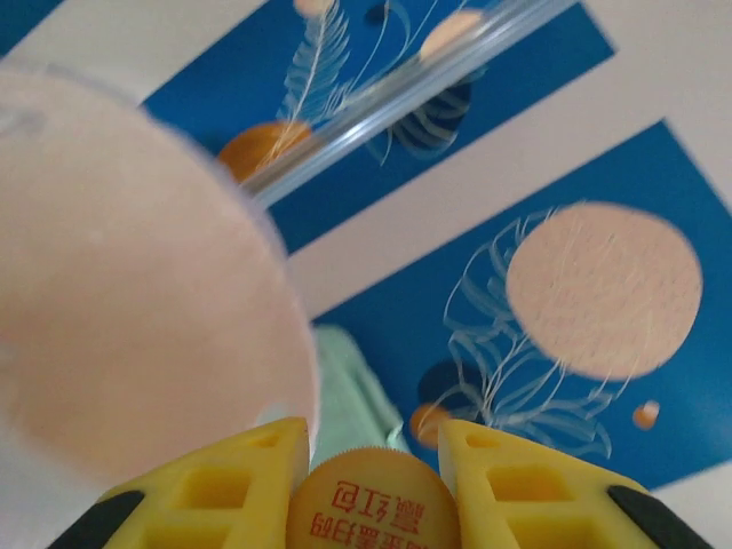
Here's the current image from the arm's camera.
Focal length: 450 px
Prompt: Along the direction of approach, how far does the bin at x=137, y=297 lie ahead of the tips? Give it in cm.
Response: 26.7 centimetres

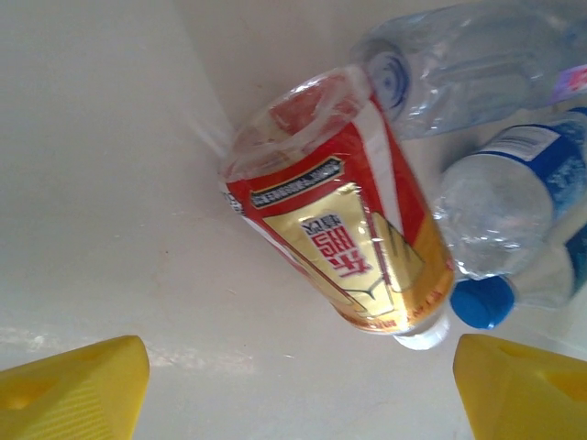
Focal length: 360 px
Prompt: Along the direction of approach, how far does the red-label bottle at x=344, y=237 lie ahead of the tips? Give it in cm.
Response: 3.2 centimetres

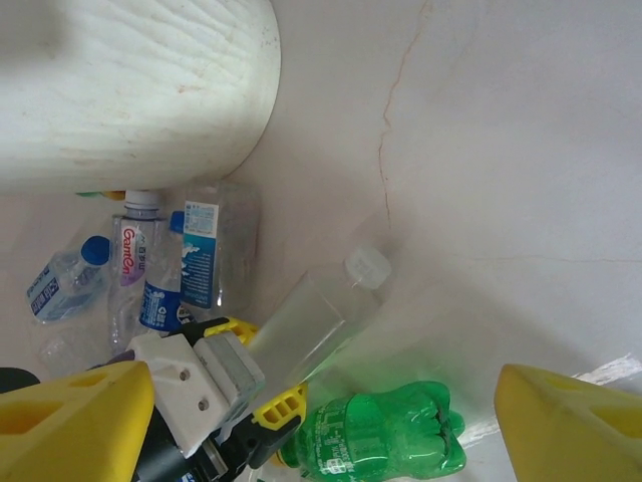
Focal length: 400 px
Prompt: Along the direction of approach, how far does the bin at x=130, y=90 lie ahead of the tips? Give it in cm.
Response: 17.3 centimetres

